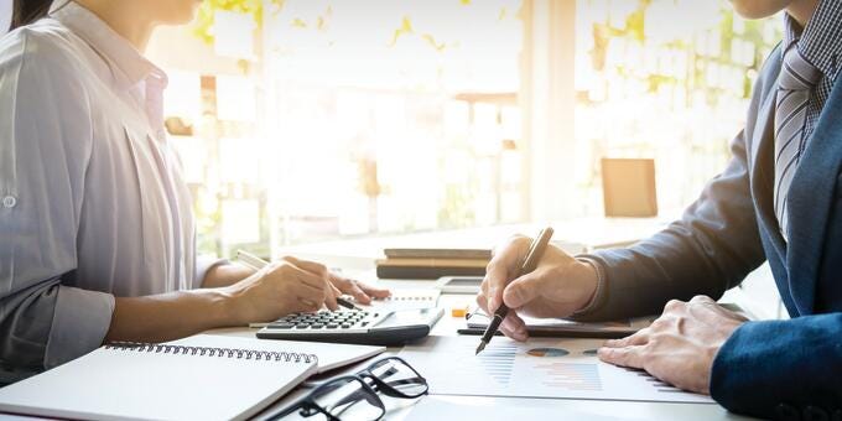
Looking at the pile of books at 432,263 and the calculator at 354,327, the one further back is the pile of books.
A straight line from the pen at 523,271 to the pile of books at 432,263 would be 36.6 centimetres long.
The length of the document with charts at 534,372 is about 26.3 centimetres.
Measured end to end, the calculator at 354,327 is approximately 17.1 centimetres.
